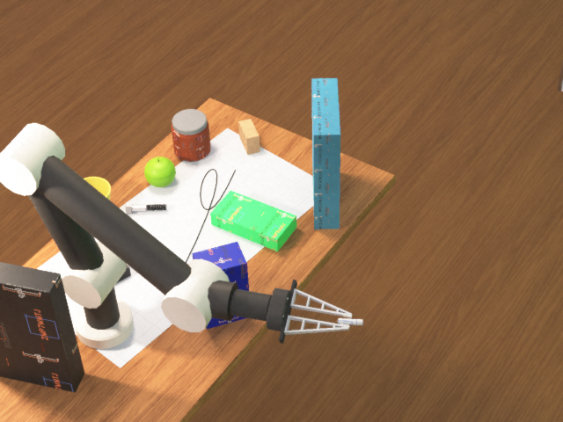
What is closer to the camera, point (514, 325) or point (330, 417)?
point (330, 417)

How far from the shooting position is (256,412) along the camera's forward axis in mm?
3178

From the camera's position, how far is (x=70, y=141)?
4036 mm

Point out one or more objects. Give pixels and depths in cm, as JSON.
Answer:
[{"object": "box", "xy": [325, 153], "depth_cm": 236.1}]

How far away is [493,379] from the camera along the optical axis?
3239 millimetres

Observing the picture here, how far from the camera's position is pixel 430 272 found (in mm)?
3542

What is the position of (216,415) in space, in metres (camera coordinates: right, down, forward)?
(-0.183, 0.580, 3.175)

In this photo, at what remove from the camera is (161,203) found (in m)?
2.594

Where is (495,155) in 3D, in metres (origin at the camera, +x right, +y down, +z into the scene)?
(0.751, -0.196, 3.926)

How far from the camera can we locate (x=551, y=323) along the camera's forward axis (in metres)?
3.380

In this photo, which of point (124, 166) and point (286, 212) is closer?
point (286, 212)

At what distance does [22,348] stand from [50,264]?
0.344 metres

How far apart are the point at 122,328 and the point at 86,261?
0.198 m

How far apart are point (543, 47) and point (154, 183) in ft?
7.471

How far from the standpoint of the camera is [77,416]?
7.144 ft

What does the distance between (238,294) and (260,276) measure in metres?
0.426

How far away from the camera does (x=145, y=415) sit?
217.5 cm

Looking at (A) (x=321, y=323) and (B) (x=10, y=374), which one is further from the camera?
(B) (x=10, y=374)
